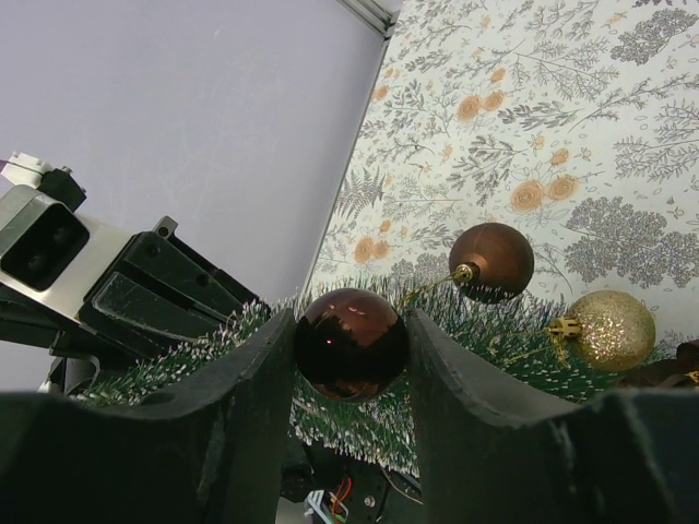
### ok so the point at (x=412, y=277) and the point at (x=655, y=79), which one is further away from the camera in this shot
point at (x=412, y=277)

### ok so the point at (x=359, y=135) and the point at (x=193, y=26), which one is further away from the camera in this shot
point at (x=359, y=135)

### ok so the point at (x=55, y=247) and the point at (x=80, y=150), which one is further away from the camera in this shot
point at (x=80, y=150)

